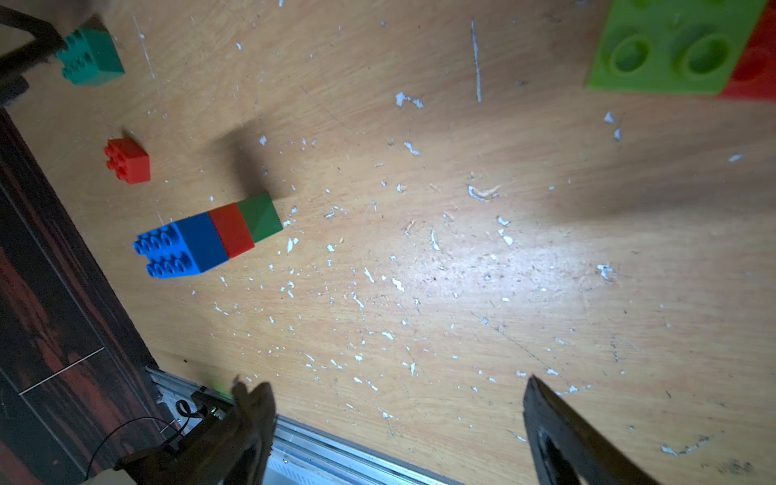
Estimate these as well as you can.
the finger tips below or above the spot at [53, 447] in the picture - Above.
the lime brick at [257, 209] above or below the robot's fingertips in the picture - Above.
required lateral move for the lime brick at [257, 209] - Left.
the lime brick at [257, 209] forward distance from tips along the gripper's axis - 13.3cm.
